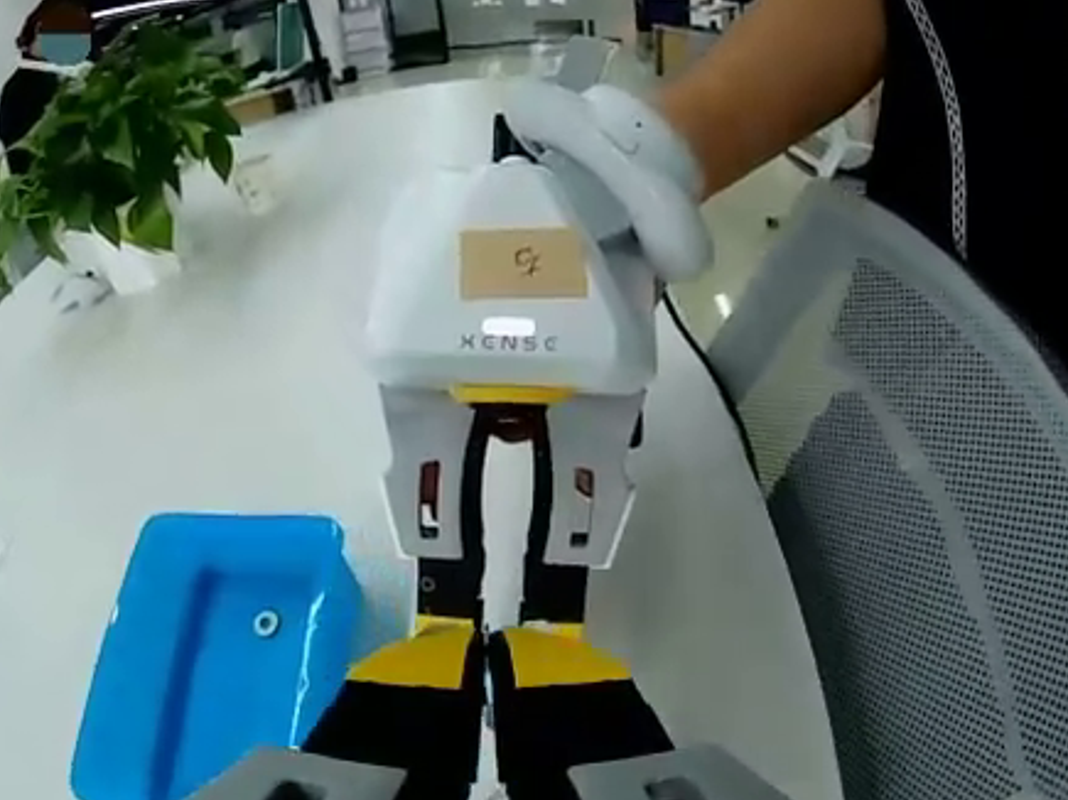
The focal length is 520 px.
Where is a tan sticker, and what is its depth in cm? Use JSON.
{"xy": [509, 263], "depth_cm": 10.2}
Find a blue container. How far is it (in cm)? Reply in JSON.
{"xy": [232, 631], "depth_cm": 23.7}
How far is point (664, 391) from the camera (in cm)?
34.4
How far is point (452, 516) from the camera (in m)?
0.171
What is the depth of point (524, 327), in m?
0.100
